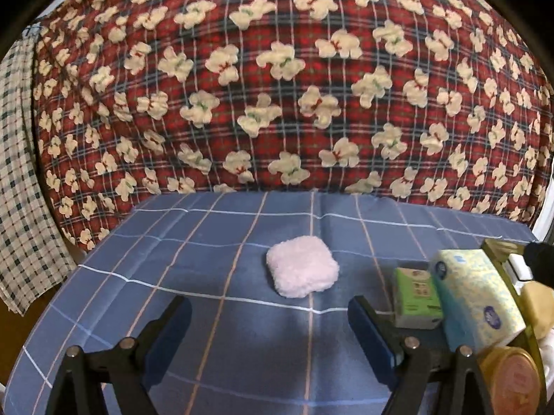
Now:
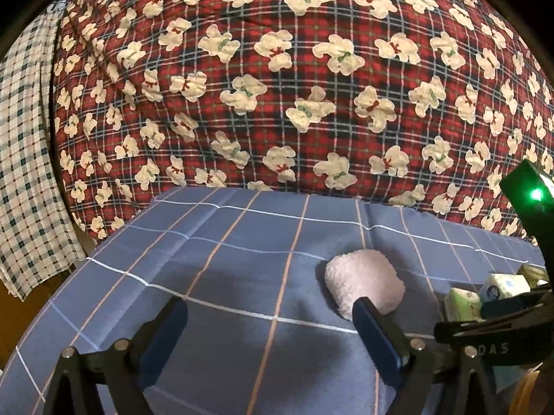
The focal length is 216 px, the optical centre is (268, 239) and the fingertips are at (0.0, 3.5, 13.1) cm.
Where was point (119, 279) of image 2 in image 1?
[105, 279]
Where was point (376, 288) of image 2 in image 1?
[307, 268]
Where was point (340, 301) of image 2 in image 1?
[274, 281]
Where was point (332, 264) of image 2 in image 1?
[270, 250]
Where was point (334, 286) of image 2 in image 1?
[271, 268]
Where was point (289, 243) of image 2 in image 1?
[243, 236]
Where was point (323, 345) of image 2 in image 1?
[262, 317]
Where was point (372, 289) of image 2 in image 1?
[304, 269]
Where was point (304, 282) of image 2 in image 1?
[250, 268]
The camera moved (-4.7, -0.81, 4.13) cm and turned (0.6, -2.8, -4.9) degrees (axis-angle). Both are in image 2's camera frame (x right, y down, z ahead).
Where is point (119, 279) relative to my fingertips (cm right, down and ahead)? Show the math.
In image 1: (105, 279)
Lens distortion: too large to triangulate
Depth ≈ 20.3 cm
Right of the camera ≈ -17.2 cm
Down from the camera ≈ 4.6 cm
From the fingertips = (right, down, depth) - fingertips = (-17.2, 4.6, 20.3) - (0.0, 3.5, 13.1) = (-17.2, 1.1, 7.2) cm
Between the fingers? no
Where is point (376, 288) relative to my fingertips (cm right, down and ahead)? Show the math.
In image 1: (307, 268)
Lens distortion: too large to triangulate
Depth ≈ 16.5 cm
Right of the camera ≈ 9.2 cm
Down from the camera ≈ 4.2 cm
From the fingertips = (right, down, depth) - fingertips = (9.2, 4.2, 16.5) - (0.0, 3.5, 13.1) = (9.2, 0.7, 3.4) cm
Between the fingers? no
